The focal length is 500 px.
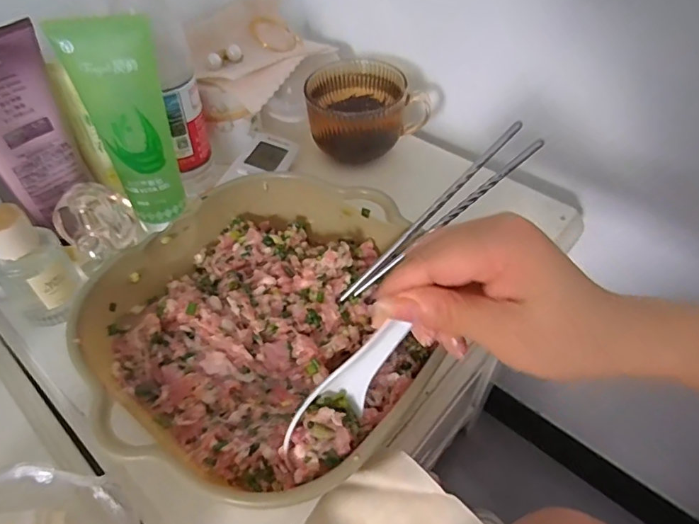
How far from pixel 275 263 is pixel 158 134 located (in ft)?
0.473

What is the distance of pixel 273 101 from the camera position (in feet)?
1.780

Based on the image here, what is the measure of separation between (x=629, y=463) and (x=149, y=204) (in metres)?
0.728

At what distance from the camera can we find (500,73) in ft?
1.794

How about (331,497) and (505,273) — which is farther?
(331,497)

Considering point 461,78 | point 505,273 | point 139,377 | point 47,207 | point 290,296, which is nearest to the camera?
point 505,273

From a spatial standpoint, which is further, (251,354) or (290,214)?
(290,214)

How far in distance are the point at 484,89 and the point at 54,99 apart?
43.2 cm

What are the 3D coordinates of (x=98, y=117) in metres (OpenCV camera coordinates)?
(-0.196, -0.113, 0.375)

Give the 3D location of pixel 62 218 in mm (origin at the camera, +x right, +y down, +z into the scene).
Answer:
(-231, -35, 387)

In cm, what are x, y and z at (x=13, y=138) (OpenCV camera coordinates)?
(-25.3, -9.3, 35.9)

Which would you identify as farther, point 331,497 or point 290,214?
point 290,214

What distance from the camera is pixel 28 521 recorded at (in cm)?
25.8

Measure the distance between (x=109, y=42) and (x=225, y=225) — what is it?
159 millimetres

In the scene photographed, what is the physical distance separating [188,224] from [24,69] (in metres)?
0.159

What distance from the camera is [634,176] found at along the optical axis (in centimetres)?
49.8

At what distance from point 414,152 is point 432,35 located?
149 mm

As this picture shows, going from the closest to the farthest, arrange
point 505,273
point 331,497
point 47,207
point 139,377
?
point 505,273, point 331,497, point 139,377, point 47,207

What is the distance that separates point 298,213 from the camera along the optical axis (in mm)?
422

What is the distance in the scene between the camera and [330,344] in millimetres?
340

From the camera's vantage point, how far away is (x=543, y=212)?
1.593 feet

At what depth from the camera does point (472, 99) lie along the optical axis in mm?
581

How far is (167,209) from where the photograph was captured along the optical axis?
443 millimetres
